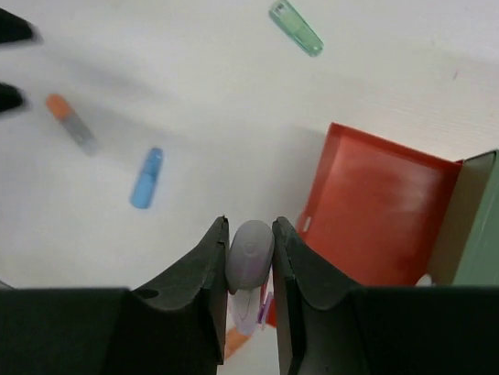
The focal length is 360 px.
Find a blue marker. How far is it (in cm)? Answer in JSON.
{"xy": [144, 190], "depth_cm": 48.9}
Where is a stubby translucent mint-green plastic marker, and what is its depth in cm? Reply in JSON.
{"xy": [284, 15], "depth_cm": 44.2}
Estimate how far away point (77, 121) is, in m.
0.534
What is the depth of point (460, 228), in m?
0.215
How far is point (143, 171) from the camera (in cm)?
49.0
